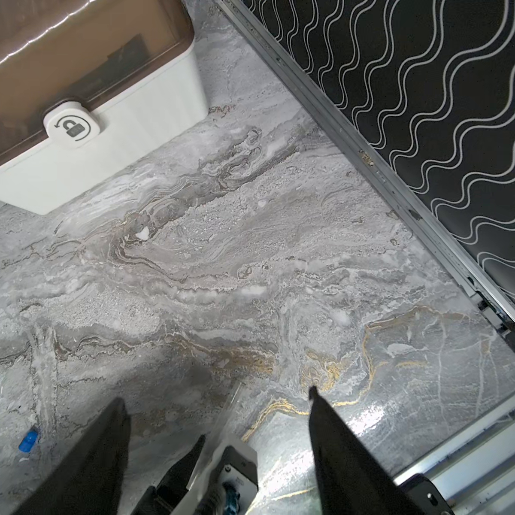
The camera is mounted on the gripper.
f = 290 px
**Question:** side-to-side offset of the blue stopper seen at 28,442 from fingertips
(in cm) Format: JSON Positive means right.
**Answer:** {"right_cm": -26.3}

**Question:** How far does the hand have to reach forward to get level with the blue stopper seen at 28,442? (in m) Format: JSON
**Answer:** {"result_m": 0.174}

